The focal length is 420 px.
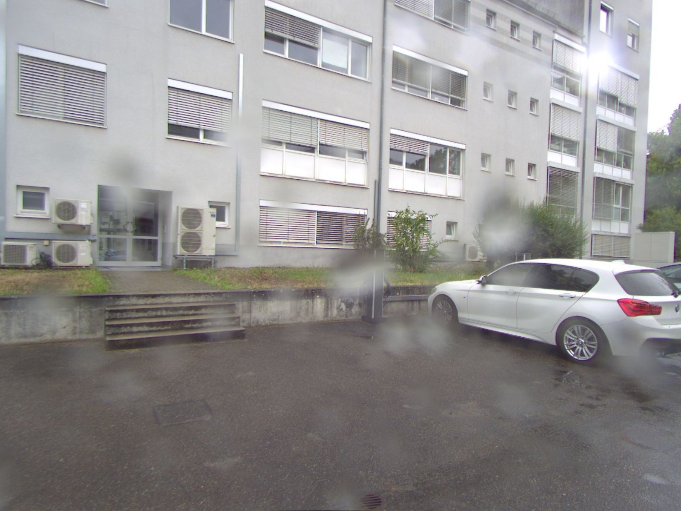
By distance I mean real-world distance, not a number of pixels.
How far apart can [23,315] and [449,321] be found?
6990mm

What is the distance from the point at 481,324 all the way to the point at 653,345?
8.05 feet

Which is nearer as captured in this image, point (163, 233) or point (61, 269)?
point (61, 269)

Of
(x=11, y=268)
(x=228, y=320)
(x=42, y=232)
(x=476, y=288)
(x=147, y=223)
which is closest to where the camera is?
(x=228, y=320)

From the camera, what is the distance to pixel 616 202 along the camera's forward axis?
25.9 metres

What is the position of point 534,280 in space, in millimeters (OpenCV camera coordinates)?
(3035, 376, 6676)

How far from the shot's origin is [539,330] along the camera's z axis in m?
6.55

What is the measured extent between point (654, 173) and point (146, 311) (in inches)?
1496

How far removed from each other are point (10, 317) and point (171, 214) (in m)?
6.55

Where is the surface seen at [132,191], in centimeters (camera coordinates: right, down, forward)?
(-708, -208, 1401)

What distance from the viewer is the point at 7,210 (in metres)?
9.89

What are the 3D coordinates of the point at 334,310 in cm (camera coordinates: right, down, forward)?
(-12, 108, 861)

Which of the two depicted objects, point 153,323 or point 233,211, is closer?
point 153,323

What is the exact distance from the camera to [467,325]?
831 cm

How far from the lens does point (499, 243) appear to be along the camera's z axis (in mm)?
13820

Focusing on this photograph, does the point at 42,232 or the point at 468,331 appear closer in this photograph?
the point at 468,331

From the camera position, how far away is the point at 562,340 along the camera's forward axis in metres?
6.22

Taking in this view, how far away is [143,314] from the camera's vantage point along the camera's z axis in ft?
20.9

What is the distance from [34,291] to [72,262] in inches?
188

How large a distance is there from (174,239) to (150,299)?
5.42 metres

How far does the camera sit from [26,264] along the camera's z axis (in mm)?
9685

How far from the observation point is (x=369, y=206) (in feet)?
51.8

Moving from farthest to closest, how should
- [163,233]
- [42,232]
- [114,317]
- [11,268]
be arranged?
[163,233] > [42,232] > [11,268] > [114,317]
